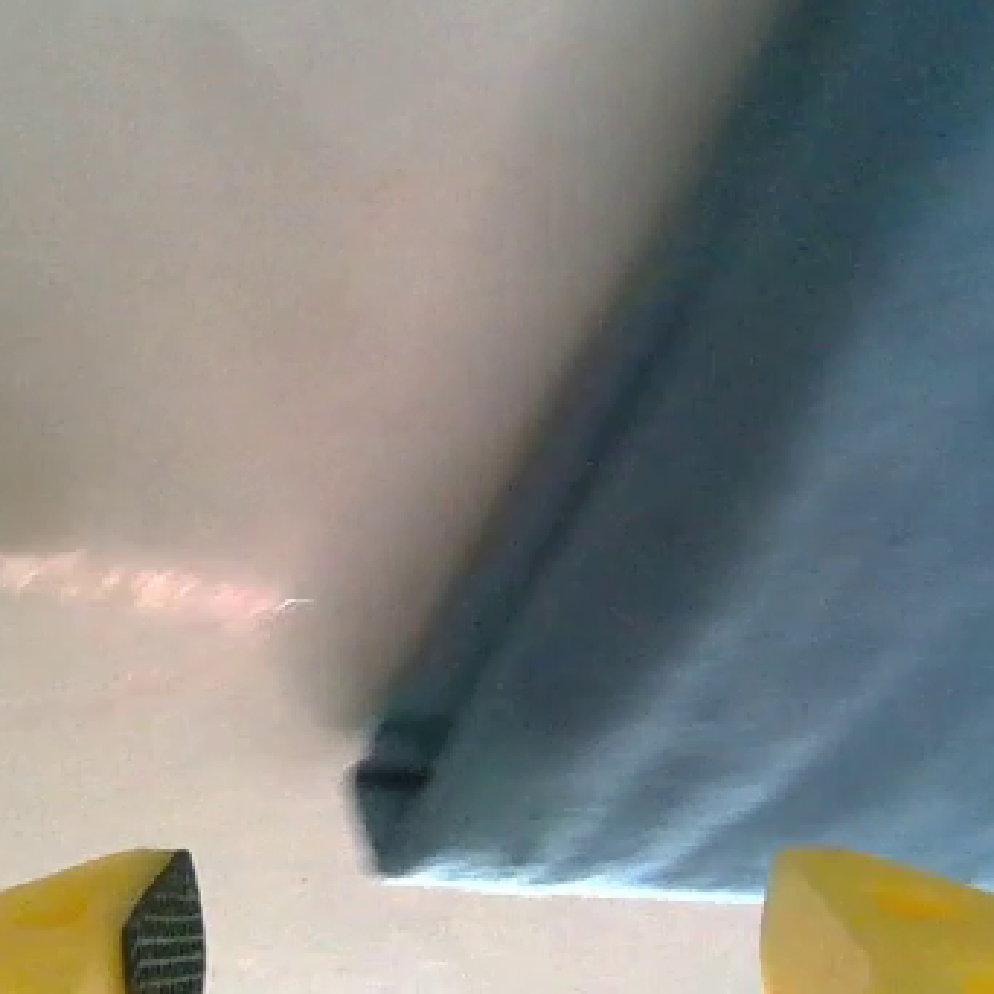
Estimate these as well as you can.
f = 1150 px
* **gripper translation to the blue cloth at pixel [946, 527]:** 2.4 inches to the right / 0.1 inches up / 2.4 inches forward
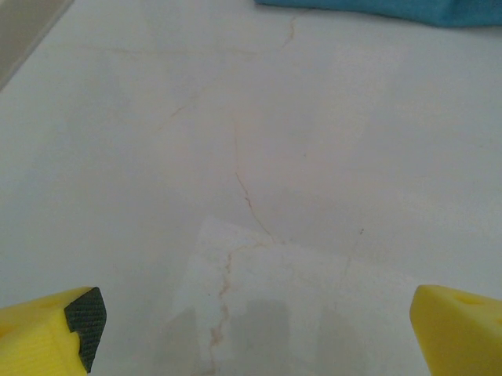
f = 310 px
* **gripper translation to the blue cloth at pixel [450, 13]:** 5.6 inches to the right / 3.5 inches up / 7.5 inches forward
